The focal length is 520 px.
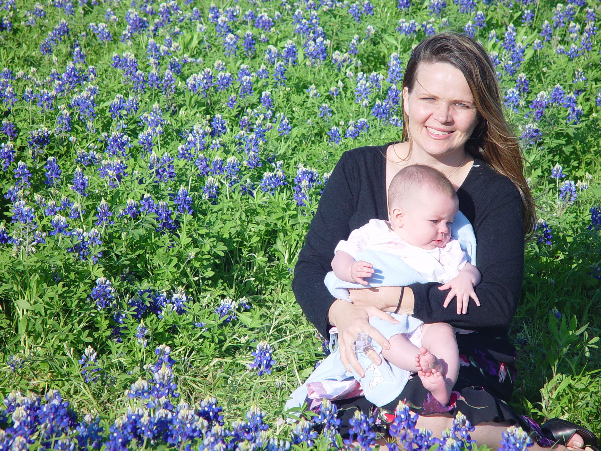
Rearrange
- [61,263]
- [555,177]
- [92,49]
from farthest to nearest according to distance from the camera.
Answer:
[92,49] → [555,177] → [61,263]

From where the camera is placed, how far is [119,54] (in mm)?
5672

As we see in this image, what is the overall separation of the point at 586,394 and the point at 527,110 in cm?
273

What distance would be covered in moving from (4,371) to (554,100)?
4.72 meters

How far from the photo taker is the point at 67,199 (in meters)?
3.45

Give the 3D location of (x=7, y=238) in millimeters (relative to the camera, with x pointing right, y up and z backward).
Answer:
(-1853, -81, -3284)

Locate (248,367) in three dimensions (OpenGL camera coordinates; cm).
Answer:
(-31, -84, -309)

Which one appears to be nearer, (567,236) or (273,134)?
(567,236)

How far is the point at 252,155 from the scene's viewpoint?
404 cm

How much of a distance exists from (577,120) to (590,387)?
2.68 meters

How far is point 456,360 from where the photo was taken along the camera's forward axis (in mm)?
2189

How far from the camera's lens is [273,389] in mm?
3029

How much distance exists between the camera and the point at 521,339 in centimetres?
327

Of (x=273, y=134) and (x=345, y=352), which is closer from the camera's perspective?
(x=345, y=352)

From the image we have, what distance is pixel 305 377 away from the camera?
308 centimetres

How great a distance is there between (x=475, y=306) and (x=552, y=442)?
29.5 inches

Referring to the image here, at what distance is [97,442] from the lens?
6.16 ft

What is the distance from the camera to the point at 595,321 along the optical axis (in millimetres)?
3472

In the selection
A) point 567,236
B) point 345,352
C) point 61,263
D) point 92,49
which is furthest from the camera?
point 92,49

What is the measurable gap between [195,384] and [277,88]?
10.3ft

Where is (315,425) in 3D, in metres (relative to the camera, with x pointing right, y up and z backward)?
(0.07, -0.90, -2.34)

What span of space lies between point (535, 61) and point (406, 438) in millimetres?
4860

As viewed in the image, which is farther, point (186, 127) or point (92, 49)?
point (92, 49)
